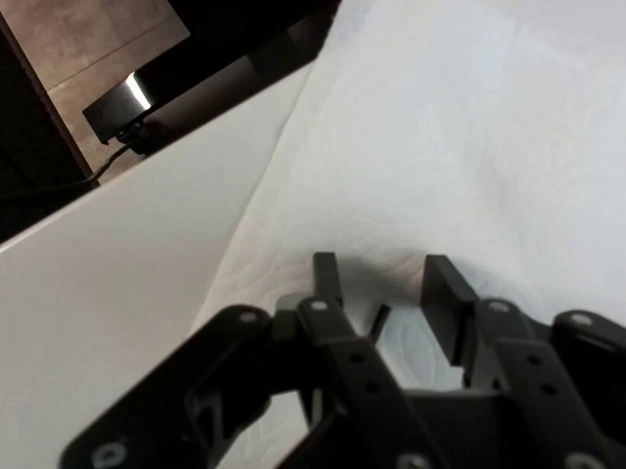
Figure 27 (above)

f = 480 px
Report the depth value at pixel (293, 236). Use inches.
6.8

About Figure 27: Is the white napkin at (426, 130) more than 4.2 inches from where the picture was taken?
Yes.

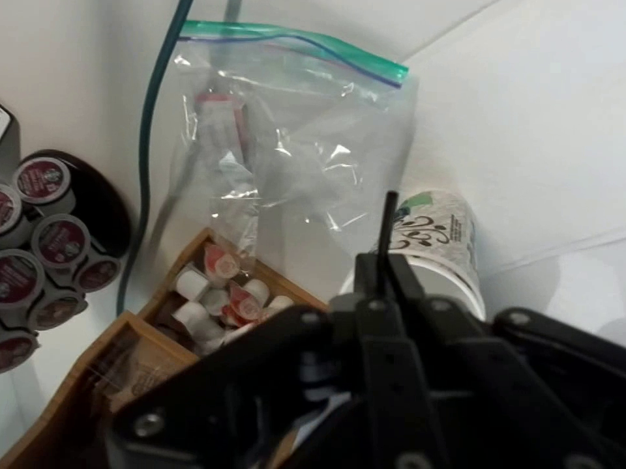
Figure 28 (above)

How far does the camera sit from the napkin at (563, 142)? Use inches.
12.9

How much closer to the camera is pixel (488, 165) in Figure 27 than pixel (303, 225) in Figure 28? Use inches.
10.4

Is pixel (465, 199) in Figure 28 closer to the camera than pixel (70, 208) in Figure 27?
No.

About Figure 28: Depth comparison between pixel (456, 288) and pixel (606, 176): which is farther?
pixel (606, 176)

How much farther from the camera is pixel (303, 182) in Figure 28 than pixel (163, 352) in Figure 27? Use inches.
9.2

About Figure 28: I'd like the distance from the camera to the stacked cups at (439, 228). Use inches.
12.3

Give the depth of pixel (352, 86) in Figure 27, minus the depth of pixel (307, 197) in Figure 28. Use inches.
-9.8

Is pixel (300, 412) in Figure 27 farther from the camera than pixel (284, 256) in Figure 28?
No.

